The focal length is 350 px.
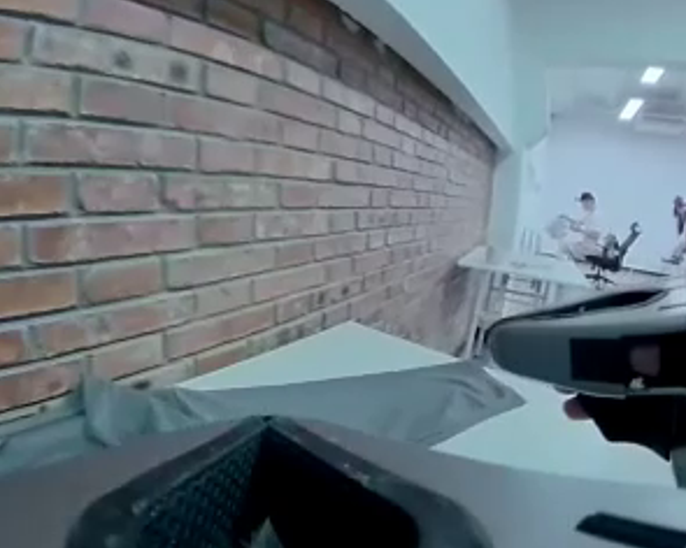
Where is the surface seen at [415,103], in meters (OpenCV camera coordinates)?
(0.254, -0.557, 1.098)

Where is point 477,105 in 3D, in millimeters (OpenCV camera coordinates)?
(561, -659, 1320)

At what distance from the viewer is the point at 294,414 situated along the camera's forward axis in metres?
0.425

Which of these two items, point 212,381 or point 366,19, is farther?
point 366,19

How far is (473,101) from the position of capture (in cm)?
126.8

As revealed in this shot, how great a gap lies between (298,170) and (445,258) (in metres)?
1.162

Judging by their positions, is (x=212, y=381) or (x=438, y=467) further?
(x=212, y=381)

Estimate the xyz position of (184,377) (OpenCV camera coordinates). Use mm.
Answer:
(-254, 176, 526)

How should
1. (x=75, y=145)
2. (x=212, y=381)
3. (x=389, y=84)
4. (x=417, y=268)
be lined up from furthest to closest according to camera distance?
(x=417, y=268) → (x=389, y=84) → (x=212, y=381) → (x=75, y=145)

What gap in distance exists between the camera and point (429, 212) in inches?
54.01

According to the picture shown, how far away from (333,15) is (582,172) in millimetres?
3431

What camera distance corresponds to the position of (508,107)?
196.5 centimetres

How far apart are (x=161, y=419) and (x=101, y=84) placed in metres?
0.407

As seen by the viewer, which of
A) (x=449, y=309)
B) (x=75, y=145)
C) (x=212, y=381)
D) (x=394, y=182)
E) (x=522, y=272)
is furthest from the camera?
(x=449, y=309)

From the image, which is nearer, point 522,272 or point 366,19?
point 366,19

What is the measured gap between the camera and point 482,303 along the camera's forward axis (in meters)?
2.124

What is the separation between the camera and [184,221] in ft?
1.541

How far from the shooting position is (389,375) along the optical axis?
55.2 centimetres

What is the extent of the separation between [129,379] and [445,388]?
46.8 centimetres

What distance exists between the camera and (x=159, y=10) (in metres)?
0.355

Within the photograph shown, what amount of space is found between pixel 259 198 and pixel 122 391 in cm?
38.5

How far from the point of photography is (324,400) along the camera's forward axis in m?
0.468

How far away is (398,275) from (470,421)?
77.7 cm
